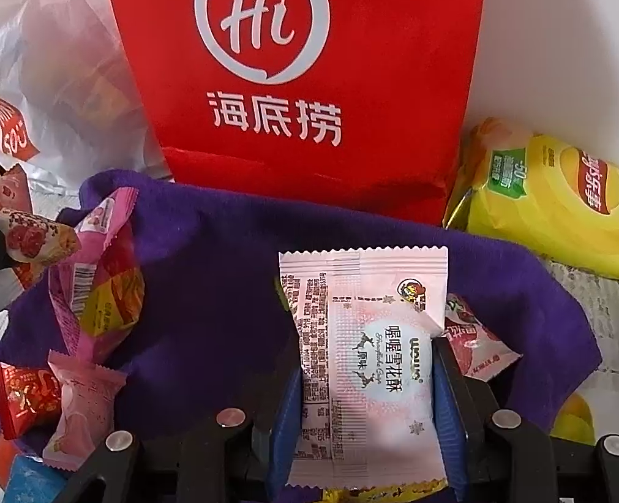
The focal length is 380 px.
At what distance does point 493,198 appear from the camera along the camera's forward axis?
0.727 ft

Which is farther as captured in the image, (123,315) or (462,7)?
(123,315)

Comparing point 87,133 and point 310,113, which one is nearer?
point 310,113

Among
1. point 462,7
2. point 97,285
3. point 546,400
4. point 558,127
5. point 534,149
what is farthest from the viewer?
point 558,127

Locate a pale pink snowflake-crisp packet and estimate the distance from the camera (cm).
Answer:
(368, 362), 10.0 cm

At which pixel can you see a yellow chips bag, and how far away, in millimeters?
(558,209), 212 millimeters

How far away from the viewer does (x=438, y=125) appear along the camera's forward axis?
17.7cm

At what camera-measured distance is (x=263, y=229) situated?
0.842 feet

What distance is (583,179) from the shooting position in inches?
8.58

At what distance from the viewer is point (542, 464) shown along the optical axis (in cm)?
5.4

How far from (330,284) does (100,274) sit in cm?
14.9

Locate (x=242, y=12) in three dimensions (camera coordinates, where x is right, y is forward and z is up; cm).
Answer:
(-4.0, 17.0, 12.5)

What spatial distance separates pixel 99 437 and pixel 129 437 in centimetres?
13.1

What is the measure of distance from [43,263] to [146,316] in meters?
0.12

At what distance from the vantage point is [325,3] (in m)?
0.15

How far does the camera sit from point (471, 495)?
60 millimetres

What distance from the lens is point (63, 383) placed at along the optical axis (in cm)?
16.8

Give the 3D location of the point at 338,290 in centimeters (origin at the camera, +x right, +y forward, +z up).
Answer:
(0.9, 11.6, -1.2)

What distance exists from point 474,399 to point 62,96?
0.33 metres
